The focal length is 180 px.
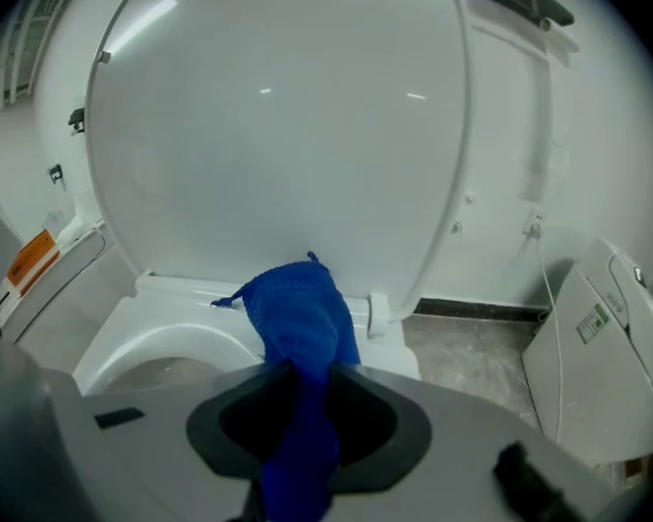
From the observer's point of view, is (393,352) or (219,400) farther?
(393,352)

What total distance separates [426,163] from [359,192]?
0.138 ft

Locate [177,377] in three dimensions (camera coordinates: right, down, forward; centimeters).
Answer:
(-21.2, 16.4, 16.9)

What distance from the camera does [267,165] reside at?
0.329 ft

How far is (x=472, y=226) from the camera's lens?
0.438 m

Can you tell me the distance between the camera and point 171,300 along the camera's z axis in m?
0.147

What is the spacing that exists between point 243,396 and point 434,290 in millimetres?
677

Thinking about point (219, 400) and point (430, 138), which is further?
point (430, 138)

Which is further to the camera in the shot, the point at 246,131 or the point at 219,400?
the point at 246,131

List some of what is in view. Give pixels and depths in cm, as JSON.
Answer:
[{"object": "seat", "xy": [156, 340], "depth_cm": 11.7}, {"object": "cloth", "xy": [298, 328], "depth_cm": 10.3}]

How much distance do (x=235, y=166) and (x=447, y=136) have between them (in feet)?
0.420

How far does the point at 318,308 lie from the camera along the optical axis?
112 millimetres

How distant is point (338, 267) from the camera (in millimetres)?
134

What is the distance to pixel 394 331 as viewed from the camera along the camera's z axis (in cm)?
13.4

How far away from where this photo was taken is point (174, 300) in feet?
0.482

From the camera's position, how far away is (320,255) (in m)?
0.130

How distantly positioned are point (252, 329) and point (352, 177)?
134mm

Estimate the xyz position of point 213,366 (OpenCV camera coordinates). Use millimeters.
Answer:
(-93, 87, 113)
